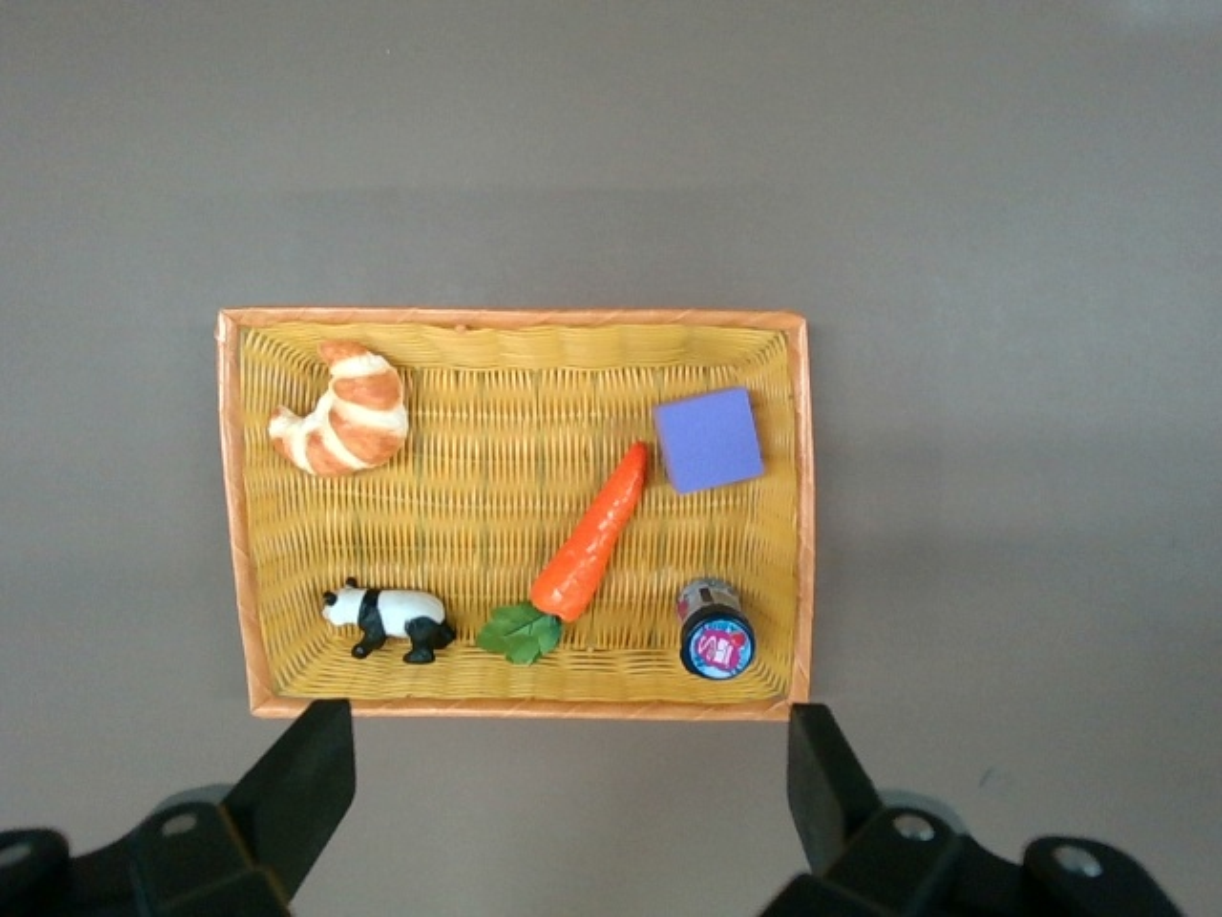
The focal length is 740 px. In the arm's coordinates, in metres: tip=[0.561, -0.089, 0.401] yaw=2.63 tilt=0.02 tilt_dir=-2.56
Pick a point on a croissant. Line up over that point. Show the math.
Croissant: pixel (354, 428)
Where the gripper would land: (599, 517)
Error right in the image ≈ -0.165 m
Error up in the image ≈ 0.068 m
Image right, in the arm's axes = (cos(yaw), sin(yaw)) = (cos(2.63), sin(2.63)) = (-0.872, 0.490)
Image up, in the arm's axes = (-sin(yaw), cos(yaw)) = (-0.490, -0.872)
Move = error right × image right + error up × image up = -0.165 × (-0.872, 0.490) + 0.068 × (-0.490, -0.872) = (0.111, -0.140) m
New position = tip + move = (0.561, -0.089) + (0.111, -0.140) = (0.672, -0.229) m
Distance to move = √(0.111² + (-0.140)²) = 0.179 m
Lined up before the move (within 0.02 m)? 0.179 ≥ 0.02, so no
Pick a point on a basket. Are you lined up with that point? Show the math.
Basket: pixel (527, 402)
Where the gripper would land: (599, 517)
Error right in the image ≈ -0.051 m
Error up in the image ≈ 0.083 m
Image right, in the arm's axes = (cos(yaw), sin(yaw)) = (cos(2.63), sin(2.63)) = (-0.872, 0.490)
Image up, in the arm's axes = (-sin(yaw), cos(yaw)) = (-0.490, -0.872)
Move = error right × image right + error up × image up = -0.051 × (-0.872, 0.490) + 0.083 × (-0.490, -0.872) = (0.004, -0.097) m
New position = tip + move = (0.561, -0.089) + (0.004, -0.097) = (0.565, -0.186) m
Distance to move = √(0.004² + (-0.097)²) = 0.097 m
Lined up (within 0.02 m)? 0.097 ≥ 0.02, so no
